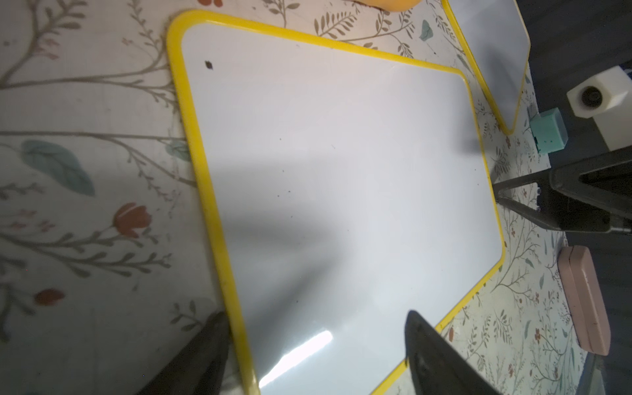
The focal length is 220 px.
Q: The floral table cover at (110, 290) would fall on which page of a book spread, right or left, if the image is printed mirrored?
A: right
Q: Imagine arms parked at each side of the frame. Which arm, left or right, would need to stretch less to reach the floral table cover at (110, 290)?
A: left
